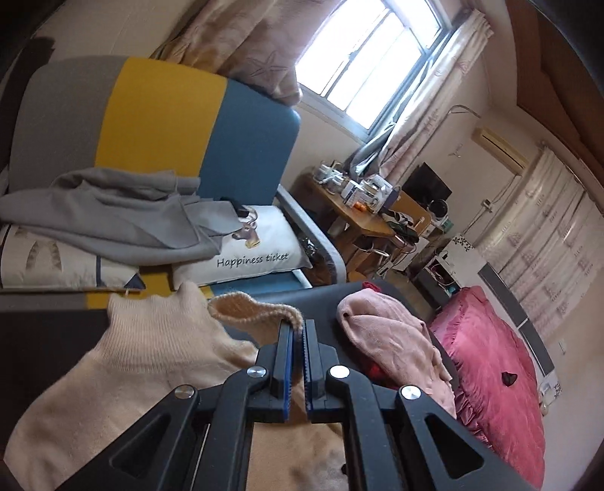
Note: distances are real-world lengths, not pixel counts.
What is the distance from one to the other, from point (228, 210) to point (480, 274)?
111.78 inches

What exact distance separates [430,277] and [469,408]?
2.007 meters

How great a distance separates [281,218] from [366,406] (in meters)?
0.891

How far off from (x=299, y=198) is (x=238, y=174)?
71.2 cm

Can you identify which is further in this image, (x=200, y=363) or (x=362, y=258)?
(x=362, y=258)

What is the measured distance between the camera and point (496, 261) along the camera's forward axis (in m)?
2.078

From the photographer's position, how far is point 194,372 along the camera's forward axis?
285mm

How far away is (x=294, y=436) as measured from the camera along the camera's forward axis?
0.918 ft

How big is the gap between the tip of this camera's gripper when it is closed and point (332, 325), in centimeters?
42.5

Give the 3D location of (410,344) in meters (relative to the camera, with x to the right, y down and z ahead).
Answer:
(0.269, 0.192, 0.480)

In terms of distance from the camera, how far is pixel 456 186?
7.695 ft

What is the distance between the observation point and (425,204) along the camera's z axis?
7.264 ft

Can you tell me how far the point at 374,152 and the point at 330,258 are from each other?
41.97 inches

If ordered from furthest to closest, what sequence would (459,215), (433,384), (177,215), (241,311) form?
(459,215), (177,215), (433,384), (241,311)

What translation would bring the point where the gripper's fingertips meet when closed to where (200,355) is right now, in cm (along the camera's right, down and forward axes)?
(-14.3, 10.3, 17.7)

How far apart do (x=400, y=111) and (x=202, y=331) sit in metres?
1.739

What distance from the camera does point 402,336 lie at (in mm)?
488

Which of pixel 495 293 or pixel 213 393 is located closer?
pixel 213 393

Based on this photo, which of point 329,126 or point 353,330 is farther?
point 329,126

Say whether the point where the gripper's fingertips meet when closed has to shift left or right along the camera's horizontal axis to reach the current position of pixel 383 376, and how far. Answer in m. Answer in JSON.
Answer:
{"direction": "right", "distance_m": 0.192}

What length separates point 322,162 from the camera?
4.454 feet

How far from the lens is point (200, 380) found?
0.281 meters

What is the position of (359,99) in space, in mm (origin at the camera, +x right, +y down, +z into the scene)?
(409, -1070, 1209)

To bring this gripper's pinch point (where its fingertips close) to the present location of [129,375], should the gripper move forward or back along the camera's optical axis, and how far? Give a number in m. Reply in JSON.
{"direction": "forward", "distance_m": 0.091}

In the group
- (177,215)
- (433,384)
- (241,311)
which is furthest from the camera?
(177,215)

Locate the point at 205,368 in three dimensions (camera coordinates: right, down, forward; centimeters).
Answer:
(-13.3, 15.4, 29.8)

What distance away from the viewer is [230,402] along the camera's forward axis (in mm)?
60
